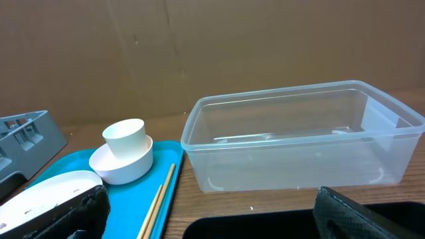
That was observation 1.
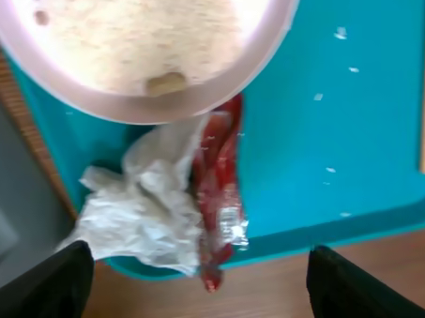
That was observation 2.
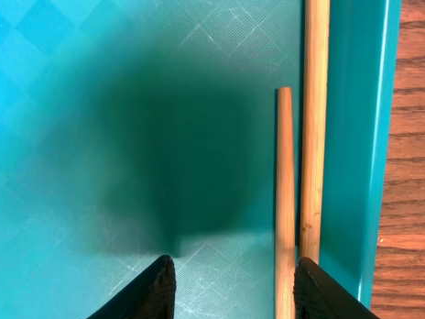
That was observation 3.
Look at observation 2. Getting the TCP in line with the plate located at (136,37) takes 4.1 cm left and 5.2 cm up.
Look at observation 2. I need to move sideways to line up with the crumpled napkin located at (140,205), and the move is 4.2 cm left.
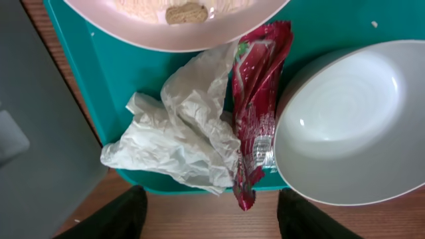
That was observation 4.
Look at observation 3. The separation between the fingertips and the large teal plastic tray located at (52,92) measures 8.2 cm.
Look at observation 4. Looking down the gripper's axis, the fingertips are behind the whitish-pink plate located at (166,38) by 8.8 cm.
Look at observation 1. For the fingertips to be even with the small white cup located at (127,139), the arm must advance 25.3 cm.
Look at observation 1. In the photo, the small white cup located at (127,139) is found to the left of the gripper.
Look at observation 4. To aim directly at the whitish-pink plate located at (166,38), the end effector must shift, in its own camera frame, up.
